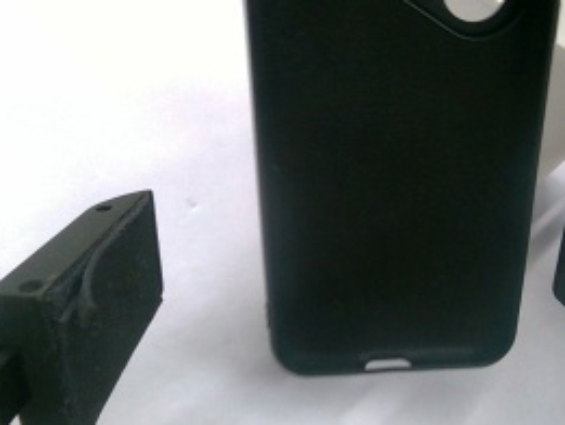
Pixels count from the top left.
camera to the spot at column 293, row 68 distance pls 117 mm
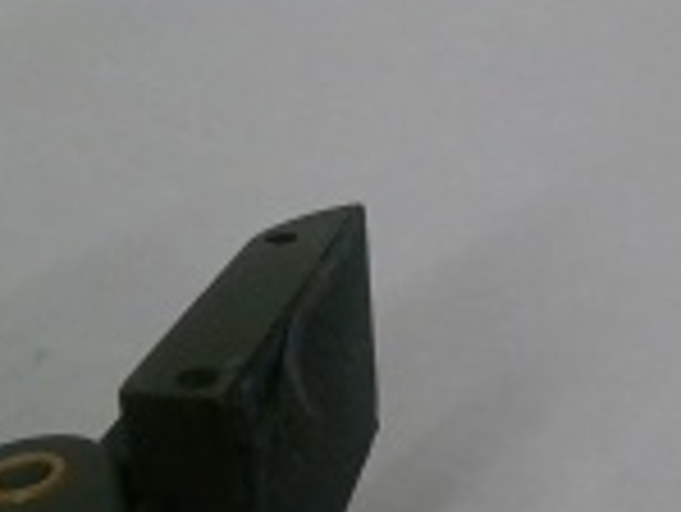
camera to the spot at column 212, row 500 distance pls 74 mm
